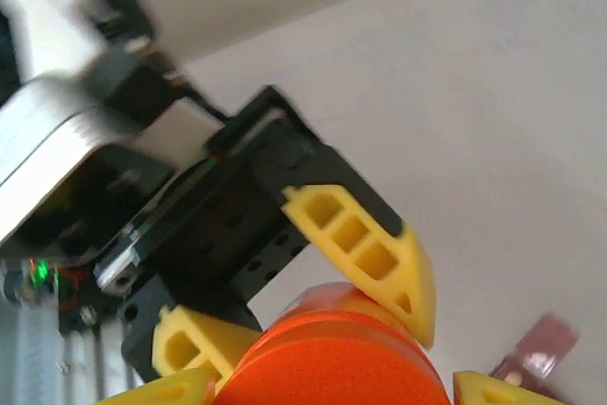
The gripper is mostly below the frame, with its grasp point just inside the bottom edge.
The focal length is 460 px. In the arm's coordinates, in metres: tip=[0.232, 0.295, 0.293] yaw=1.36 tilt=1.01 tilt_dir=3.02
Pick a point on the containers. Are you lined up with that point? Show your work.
Containers: at (540, 345)
Spot straight below the gripper: (337, 395)
Error right in the picture ~ 0.114 m
Error up in the picture ~ 0.080 m
Picture right, in the arm's axes = (cos(yaw), sin(yaw)) = (cos(1.36), sin(1.36)) = (0.209, 0.978)
Picture up, in the arm's axes = (-sin(yaw), cos(yaw)) = (-0.978, 0.209)
Move = error right * picture right + error up * picture up = 0.114 * (0.209, 0.978) + 0.080 * (-0.978, 0.209) = (-0.054, 0.128) m
Goal = tip + move = (0.232, 0.295) + (-0.054, 0.128) = (0.178, 0.423) m
Distance to move = sqrt((-0.054)**2 + 0.128**2) = 0.139 m
Lined up (within 0.02 m)? 0.139 >= 0.02, so no
